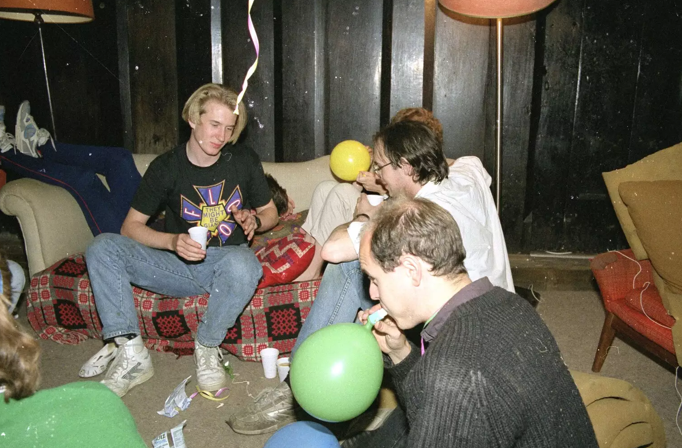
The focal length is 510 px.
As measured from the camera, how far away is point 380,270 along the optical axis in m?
1.26

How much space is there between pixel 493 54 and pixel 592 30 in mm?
707

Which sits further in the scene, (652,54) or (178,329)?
(652,54)

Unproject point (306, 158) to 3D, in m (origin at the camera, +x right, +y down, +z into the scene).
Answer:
(-0.30, -0.56, 4.36)

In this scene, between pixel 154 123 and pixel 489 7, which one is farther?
pixel 154 123

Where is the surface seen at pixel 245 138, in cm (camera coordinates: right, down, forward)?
(-81, -73, 435)

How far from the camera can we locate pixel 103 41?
4.26m

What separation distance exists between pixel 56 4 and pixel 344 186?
2.30 meters

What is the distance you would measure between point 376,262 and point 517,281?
125 inches

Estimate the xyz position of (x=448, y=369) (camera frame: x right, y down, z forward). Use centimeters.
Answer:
(20, 27, 94)

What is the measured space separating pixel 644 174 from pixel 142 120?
12.3ft

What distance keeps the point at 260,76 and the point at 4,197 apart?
2.11 m

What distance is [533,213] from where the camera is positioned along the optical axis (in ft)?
13.8

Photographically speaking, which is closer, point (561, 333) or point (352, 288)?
point (352, 288)

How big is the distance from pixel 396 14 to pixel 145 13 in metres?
2.05

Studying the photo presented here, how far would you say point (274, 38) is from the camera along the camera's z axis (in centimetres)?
421

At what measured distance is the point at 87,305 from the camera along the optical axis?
2870mm

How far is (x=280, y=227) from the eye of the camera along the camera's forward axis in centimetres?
337

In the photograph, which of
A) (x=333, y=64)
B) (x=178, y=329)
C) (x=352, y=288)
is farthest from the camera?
(x=333, y=64)

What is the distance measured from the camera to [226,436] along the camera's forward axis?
2.19 m

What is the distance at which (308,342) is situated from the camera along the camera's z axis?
4.64 ft

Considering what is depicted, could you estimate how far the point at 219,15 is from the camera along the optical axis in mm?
4089

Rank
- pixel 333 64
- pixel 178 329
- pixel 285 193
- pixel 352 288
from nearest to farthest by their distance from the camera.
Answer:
pixel 352 288 < pixel 178 329 < pixel 285 193 < pixel 333 64
